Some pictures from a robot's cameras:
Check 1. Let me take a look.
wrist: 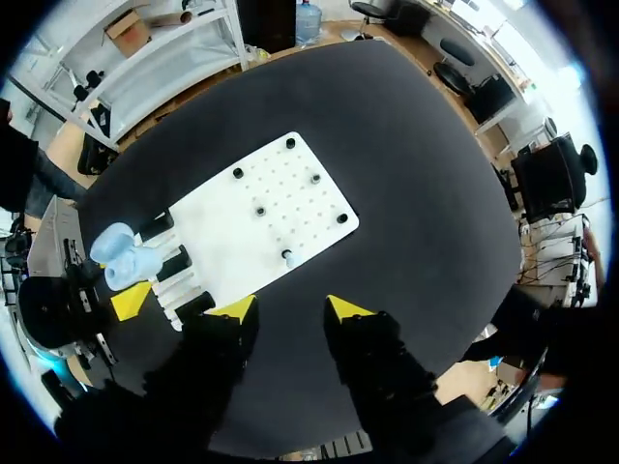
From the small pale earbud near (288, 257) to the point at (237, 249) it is 7.1 centimeters.
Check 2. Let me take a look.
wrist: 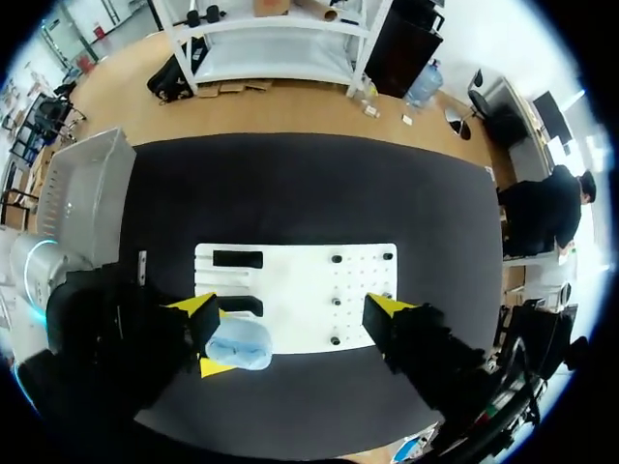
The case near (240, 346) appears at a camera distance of 11.4 centimeters.
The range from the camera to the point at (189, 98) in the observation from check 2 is 113.5 centimeters.
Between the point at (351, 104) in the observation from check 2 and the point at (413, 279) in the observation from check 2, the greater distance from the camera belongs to the point at (351, 104) in the observation from check 2.
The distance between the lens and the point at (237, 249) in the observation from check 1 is 24.5 centimeters.
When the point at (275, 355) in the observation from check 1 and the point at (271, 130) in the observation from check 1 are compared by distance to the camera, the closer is the point at (275, 355) in the observation from check 1.
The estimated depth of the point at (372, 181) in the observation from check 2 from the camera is 31.0 centimeters.
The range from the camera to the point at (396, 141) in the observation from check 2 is 117.2 centimeters.
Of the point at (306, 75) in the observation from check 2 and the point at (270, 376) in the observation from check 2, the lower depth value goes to the point at (270, 376) in the observation from check 2.
